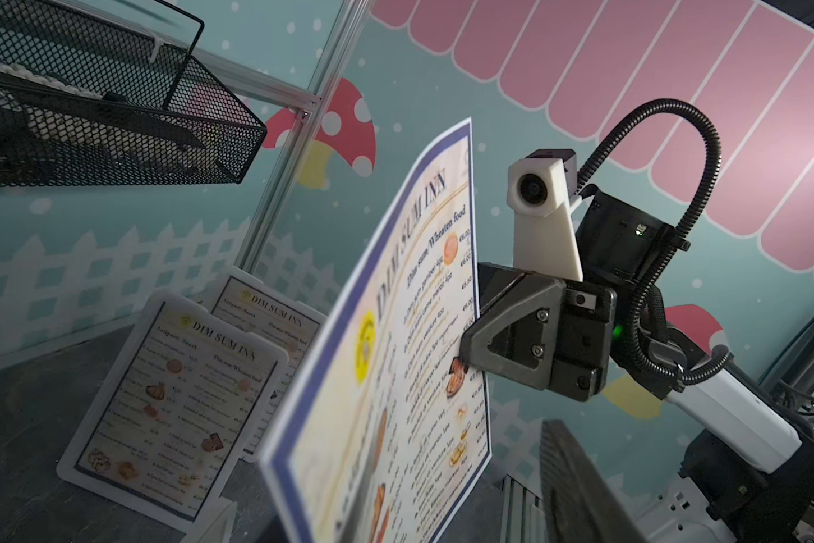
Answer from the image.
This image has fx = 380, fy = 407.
width of the menu at (x=172, y=416)? Reply in plain English. -> Maybe 168 millimeters.
I want to know how far the menu at (x=172, y=416) is from the camera. Reply in plain English. -> Around 432 millimeters.
